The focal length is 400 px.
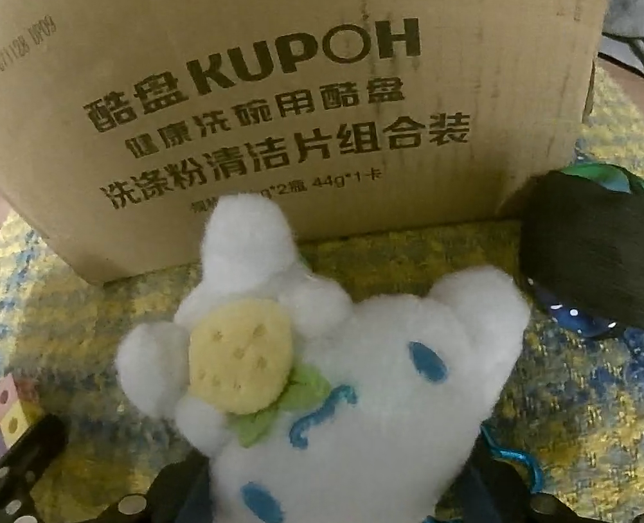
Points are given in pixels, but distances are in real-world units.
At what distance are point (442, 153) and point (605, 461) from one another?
0.393ft

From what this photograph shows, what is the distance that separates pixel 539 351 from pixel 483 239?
0.171 ft

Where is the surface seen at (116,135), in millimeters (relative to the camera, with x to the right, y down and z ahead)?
(-65, -42, 111)

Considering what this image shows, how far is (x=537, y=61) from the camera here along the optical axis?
94 millimetres

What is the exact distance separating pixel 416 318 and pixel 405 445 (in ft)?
0.102

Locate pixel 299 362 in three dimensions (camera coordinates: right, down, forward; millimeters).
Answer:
(-5, 22, 85)

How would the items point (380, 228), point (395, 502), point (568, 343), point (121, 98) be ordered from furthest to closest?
point (380, 228) > point (568, 343) > point (121, 98) > point (395, 502)

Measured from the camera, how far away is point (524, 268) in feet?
0.386

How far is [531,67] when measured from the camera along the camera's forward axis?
0.314 feet

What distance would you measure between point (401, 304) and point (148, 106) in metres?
0.092

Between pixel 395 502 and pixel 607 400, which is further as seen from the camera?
pixel 607 400

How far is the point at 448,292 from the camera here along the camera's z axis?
108 millimetres

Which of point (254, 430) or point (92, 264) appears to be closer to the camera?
point (254, 430)

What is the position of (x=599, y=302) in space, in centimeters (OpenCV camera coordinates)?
(8.0, 0.9, 9.4)

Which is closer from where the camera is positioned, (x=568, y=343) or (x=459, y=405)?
(x=459, y=405)

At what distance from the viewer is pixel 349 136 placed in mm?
121

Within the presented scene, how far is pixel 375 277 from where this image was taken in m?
0.156

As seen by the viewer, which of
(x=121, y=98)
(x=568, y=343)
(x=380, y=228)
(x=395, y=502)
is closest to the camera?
(x=395, y=502)

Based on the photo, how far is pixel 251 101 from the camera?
0.108 m

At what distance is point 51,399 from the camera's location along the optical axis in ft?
0.509

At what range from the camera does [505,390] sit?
120 millimetres

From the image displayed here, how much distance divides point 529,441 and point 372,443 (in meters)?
0.068

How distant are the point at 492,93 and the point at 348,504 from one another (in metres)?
0.119
